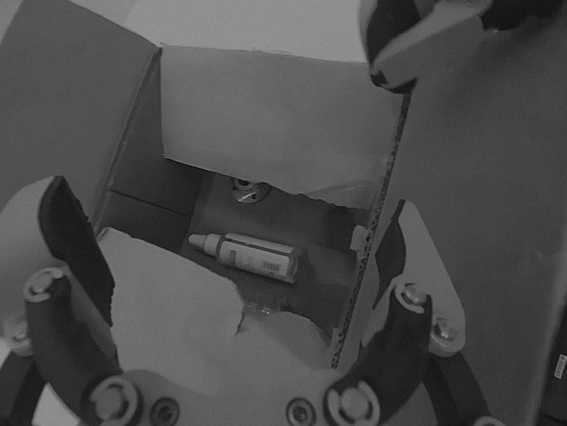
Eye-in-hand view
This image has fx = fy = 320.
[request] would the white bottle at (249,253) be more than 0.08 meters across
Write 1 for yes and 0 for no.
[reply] 0
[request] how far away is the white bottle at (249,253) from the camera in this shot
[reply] Approximately 0.369 meters
